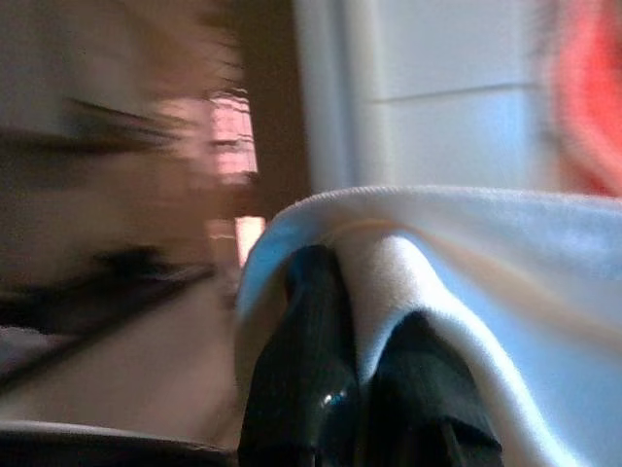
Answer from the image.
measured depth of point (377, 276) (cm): 7.0
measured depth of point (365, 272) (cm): 7.2
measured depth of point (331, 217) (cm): 9.1
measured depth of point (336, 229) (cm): 9.1
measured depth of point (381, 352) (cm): 6.0
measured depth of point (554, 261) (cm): 7.4
